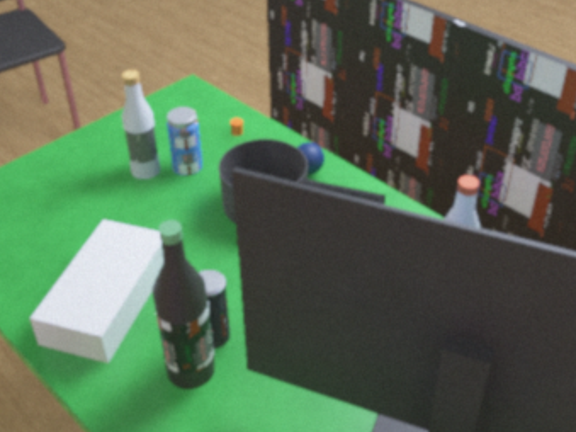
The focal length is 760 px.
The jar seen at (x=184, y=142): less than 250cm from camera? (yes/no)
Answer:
yes
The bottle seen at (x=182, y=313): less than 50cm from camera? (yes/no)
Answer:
no
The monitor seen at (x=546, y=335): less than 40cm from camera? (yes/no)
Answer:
no
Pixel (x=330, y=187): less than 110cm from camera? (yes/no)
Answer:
no
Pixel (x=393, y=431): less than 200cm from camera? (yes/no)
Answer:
yes
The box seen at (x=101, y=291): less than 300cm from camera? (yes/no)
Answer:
yes
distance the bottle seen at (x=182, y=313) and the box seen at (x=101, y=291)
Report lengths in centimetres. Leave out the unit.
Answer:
23.8
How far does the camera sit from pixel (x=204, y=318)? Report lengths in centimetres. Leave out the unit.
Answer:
110.6
